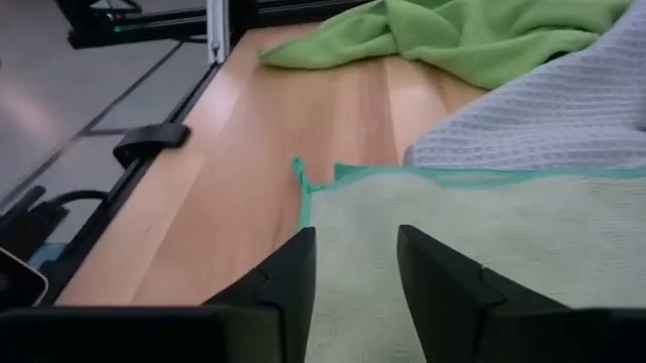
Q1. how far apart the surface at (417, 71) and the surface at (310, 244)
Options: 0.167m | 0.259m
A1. 0.259m

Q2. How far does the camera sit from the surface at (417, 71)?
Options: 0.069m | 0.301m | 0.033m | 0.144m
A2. 0.301m

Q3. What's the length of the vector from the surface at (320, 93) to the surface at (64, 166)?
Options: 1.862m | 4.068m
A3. 1.862m

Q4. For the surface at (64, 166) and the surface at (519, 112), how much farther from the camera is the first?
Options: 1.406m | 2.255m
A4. 1.406m

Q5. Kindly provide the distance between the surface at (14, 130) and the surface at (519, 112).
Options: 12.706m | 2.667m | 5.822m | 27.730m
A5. 2.667m

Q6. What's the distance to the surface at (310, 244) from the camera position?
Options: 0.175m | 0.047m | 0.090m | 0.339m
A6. 0.090m

